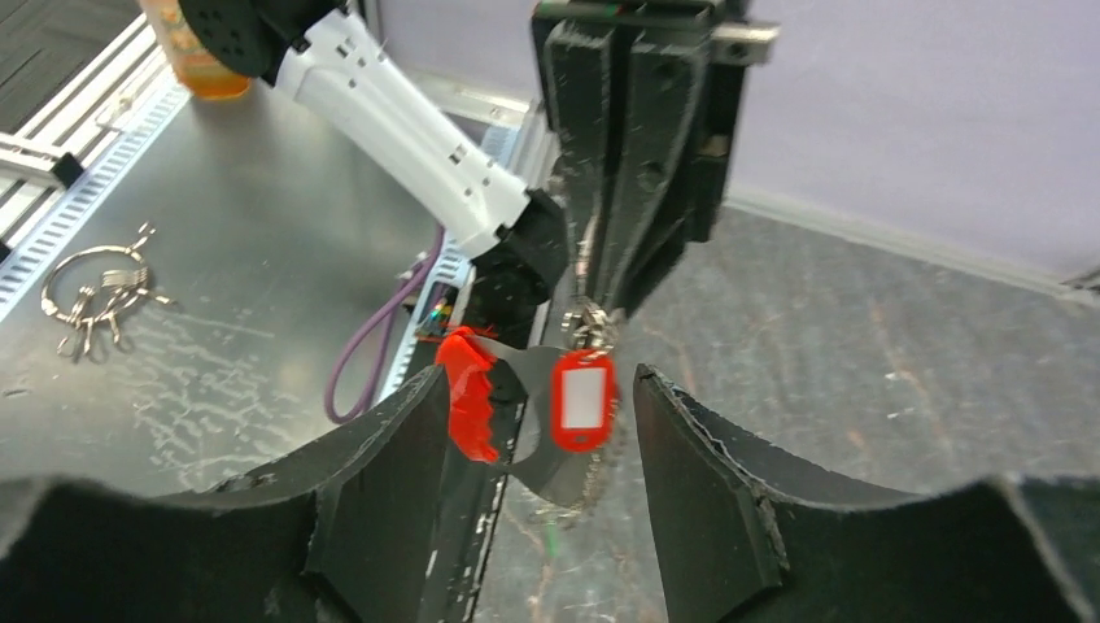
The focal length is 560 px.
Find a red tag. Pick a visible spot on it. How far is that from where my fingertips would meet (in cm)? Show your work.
Where the fingertips would meet: pixel (541, 376), depth ≈ 15.0 cm
Red tag: pixel (583, 392), depth ≈ 20.2 cm
Ahead = object depth − fingertip depth = 20.2 − 15.0 = 5.2 cm
Right of the fingertips ≈ 1.4 cm
Down from the fingertips ≈ 1.2 cm
Total distance = √(ahead² + right² + down²) = √(5.2² + 1.4² + 1.2²) = 5.5 cm
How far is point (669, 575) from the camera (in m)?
0.11
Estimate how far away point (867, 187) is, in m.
0.73
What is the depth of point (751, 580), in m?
0.07
